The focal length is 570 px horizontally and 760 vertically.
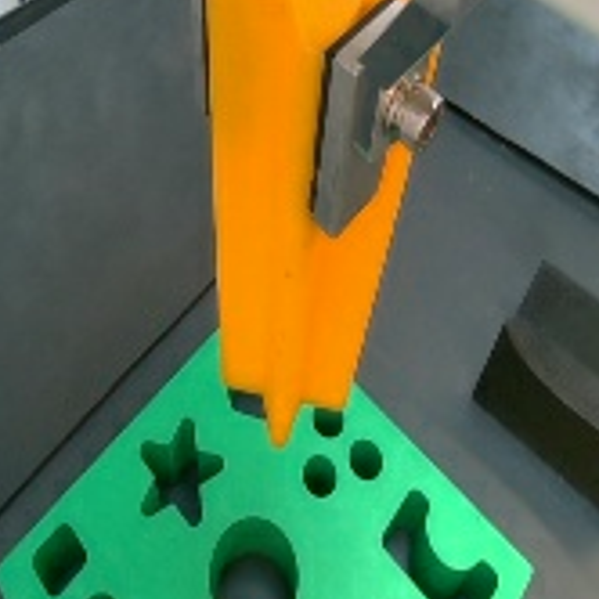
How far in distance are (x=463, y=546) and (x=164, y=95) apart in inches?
13.19

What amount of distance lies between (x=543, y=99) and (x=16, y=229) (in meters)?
0.51

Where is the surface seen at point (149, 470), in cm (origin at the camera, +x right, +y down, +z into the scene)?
(-9.7, 8.3, 36.5)

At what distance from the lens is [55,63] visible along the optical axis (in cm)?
40.3

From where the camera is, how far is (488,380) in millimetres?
444

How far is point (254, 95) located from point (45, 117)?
32.4 cm

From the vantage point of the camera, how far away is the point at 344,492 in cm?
36.9

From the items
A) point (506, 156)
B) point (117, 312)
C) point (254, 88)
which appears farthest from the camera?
point (506, 156)

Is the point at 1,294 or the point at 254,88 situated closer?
the point at 254,88

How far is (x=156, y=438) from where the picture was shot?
37.5cm

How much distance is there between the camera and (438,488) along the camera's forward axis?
37.5 centimetres

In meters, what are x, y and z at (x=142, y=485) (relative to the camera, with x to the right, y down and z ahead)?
(-0.101, 0.089, 0.360)

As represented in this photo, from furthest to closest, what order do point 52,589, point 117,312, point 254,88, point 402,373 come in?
1. point 402,373
2. point 117,312
3. point 52,589
4. point 254,88

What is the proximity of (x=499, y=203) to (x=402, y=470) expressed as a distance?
0.28 m

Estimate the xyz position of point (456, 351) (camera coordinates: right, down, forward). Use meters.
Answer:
(0.129, 0.032, 0.487)

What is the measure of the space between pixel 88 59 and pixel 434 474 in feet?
1.11

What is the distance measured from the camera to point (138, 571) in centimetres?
33.6

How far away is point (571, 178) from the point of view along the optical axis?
22.72 inches

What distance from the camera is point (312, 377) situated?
0.664 feet

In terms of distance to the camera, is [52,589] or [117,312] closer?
[52,589]

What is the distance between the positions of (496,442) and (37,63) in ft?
1.33

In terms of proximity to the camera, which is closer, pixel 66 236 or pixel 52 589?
pixel 52 589

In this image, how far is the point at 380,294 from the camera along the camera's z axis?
0.51 m
